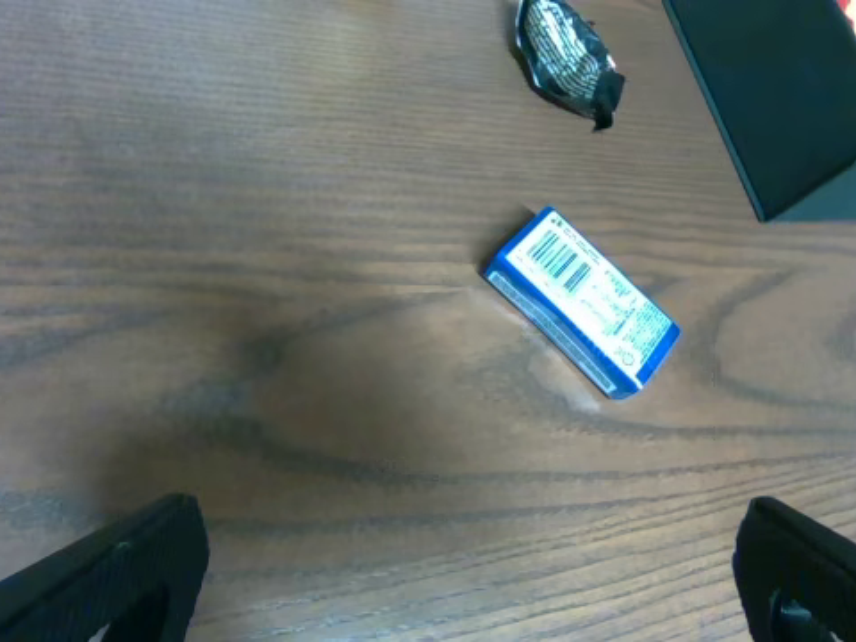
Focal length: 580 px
<question>Is the small blue box at (575,295) to the gripper's left or to its right?</question>
<answer>Right.</answer>
<question>From the camera, how far is the small blue box at (575,295)?</question>
<answer>22.6 centimetres.</answer>
